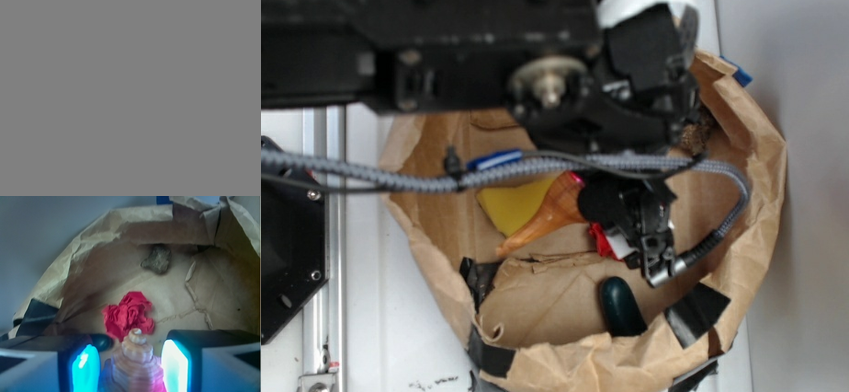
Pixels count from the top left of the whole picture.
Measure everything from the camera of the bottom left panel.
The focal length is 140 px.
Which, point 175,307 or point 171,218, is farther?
point 175,307

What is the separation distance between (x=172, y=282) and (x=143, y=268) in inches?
1.83

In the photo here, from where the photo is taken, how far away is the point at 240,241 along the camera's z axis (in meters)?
0.112

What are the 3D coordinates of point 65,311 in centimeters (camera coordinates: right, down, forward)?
(-8.7, 2.3, 19.7)

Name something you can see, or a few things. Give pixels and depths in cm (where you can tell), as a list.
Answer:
- shell [134, 363]
- rough brown rock [157, 259]: 17.2 cm

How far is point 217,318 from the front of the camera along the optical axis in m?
0.171

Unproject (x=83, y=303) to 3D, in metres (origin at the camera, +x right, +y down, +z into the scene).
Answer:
(-0.062, 0.011, 0.209)

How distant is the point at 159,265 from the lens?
173mm

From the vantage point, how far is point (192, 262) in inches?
6.86

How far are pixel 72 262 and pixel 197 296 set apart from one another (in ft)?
0.527

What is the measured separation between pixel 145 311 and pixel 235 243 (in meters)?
0.128

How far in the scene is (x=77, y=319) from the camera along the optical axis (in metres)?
0.209

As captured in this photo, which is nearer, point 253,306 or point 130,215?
point 130,215

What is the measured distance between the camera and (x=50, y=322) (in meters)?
0.128

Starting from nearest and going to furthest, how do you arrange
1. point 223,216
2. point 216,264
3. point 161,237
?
point 223,216, point 161,237, point 216,264

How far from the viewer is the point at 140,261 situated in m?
0.191

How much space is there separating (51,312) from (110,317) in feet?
0.205

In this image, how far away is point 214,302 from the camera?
176mm
